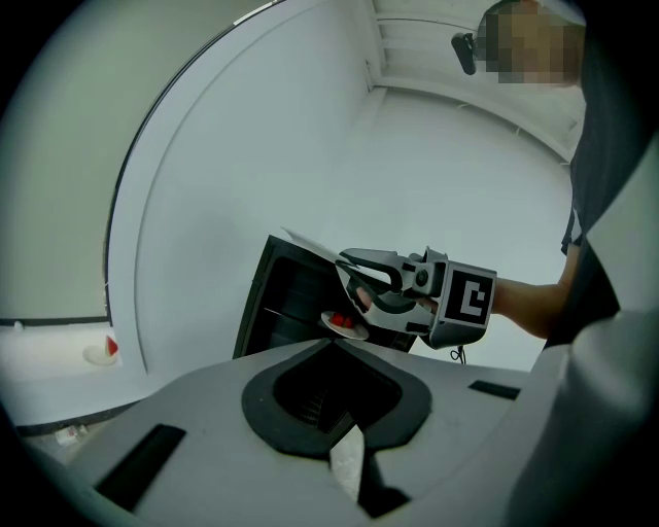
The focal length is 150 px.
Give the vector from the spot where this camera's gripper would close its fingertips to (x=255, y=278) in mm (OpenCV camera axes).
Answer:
(-177, -19, 221)

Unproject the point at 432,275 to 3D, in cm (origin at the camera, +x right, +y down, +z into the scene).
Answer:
(9.8, 1.2, 13.3)

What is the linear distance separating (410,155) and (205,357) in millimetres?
1757

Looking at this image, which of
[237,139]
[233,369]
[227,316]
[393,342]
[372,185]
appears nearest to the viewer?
[233,369]

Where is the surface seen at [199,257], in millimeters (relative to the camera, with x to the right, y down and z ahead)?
(-514, -20, 503)

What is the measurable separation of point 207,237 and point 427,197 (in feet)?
4.049

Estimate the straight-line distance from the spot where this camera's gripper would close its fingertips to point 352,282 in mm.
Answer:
85

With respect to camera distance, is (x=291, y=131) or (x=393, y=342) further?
(x=291, y=131)

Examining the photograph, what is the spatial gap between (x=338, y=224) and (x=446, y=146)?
3.428 ft

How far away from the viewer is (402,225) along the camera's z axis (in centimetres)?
93.4

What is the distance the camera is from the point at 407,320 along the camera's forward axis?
132 millimetres

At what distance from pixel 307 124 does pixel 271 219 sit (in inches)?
23.01

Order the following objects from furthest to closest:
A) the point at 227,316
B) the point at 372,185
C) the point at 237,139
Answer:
1. the point at 372,185
2. the point at 227,316
3. the point at 237,139

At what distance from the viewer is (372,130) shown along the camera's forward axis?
1027 millimetres

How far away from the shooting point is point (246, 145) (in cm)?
49.2

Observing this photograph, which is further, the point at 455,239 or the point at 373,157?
the point at 373,157

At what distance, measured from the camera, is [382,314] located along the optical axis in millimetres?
139

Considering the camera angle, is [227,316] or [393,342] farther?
[227,316]

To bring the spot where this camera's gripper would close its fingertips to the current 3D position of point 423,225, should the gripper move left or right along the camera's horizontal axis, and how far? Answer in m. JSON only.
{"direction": "right", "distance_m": 0.586}

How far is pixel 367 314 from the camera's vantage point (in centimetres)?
14.7

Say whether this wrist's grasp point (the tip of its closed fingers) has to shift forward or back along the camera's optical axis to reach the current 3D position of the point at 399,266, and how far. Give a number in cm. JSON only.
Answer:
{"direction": "forward", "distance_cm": 8.4}

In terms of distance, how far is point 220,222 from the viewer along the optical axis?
0.539 meters

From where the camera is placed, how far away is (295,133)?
65.8 centimetres

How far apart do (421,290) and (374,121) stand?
154.1cm

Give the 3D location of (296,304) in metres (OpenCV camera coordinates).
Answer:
(-0.134, 0.160, 0.585)

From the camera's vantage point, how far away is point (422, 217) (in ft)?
2.937

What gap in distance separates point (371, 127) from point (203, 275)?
1550mm
